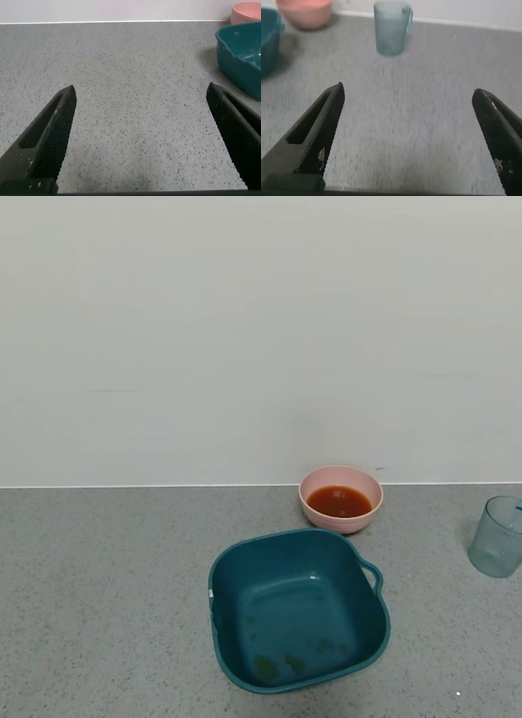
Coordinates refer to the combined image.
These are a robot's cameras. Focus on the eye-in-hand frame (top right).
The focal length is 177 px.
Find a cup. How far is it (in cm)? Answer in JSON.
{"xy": [391, 27], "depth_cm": 39.2}
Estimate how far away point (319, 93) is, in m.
0.346
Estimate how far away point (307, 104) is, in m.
0.325
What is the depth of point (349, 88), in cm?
36.3
